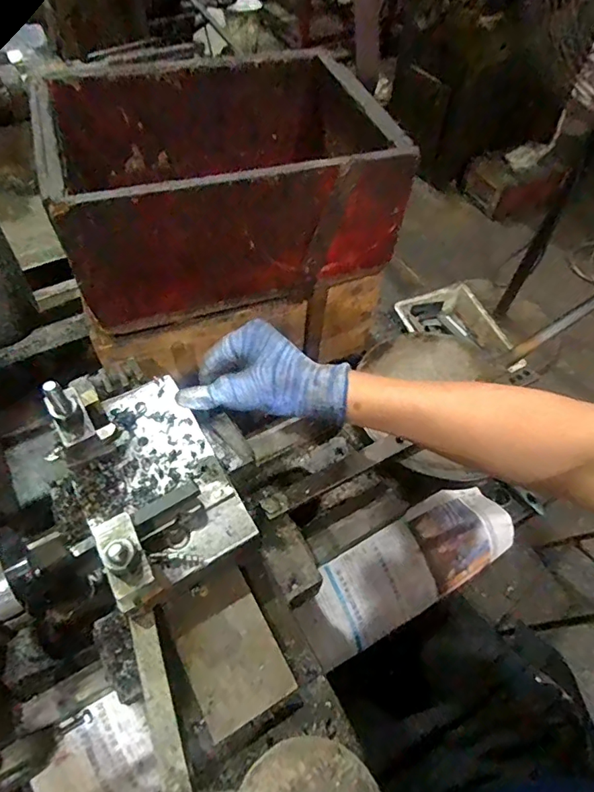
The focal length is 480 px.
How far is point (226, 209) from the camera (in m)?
0.470
